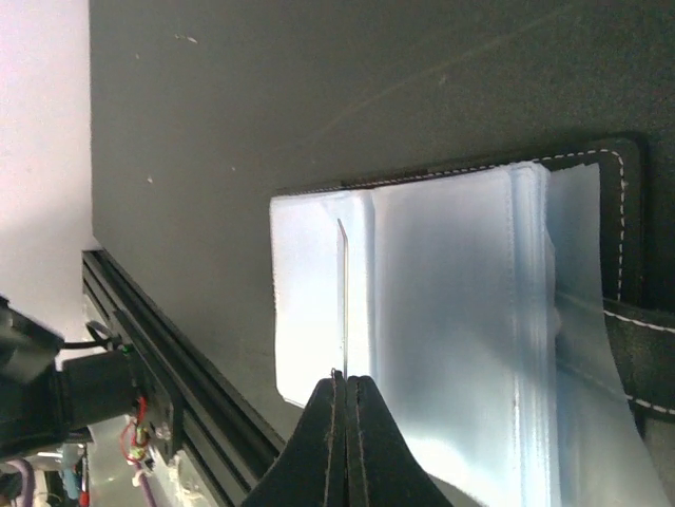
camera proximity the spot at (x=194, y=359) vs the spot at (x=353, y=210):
The spot at (x=353, y=210)
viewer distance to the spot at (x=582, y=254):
10.1 centimeters
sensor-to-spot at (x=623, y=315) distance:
9.9 centimeters
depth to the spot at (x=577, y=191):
10.0 centimeters
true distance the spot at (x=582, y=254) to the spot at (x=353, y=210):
8.0 centimeters
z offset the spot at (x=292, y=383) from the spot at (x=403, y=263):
5.9 centimeters
